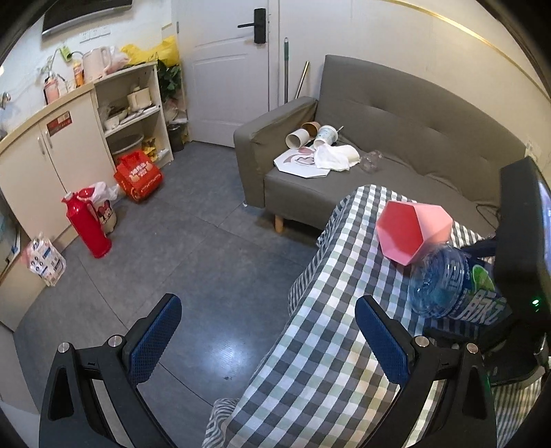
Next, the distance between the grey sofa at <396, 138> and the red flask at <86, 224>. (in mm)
Approx. 1459 millimetres
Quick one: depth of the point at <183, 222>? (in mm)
Approx. 986 millimetres
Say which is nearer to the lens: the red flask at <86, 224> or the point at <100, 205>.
The red flask at <86, 224>
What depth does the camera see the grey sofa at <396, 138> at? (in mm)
Approx. 760 millimetres
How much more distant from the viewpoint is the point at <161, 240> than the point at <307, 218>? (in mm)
Approx. 170 millimetres
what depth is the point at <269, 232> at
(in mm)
Approx. 933 millimetres
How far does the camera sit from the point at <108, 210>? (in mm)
Approx. 875 millimetres
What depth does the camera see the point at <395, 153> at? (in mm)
Approx. 797 millimetres
